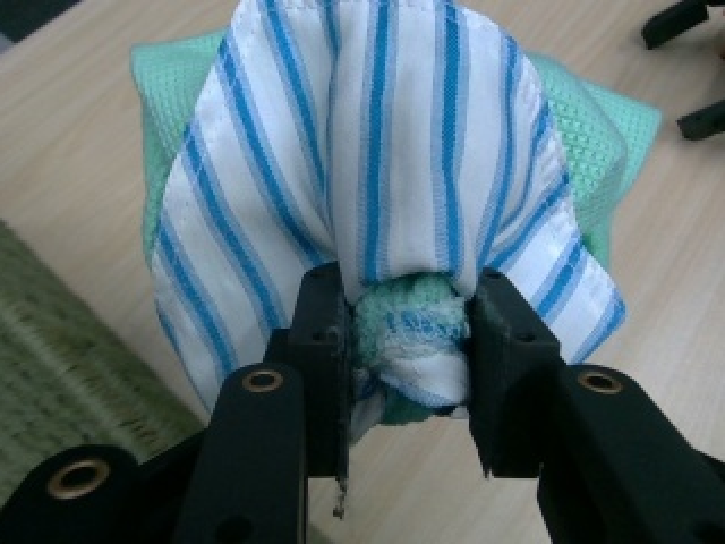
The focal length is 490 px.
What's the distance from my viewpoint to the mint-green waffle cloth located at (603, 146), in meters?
0.114 meters
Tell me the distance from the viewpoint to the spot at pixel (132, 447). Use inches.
5.5 inches
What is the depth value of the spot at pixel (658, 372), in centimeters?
27.2 centimeters
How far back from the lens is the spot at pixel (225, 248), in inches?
4.1 inches
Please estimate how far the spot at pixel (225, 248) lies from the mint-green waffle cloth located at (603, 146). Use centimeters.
8.9 centimeters
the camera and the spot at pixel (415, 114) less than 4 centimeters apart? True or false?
False
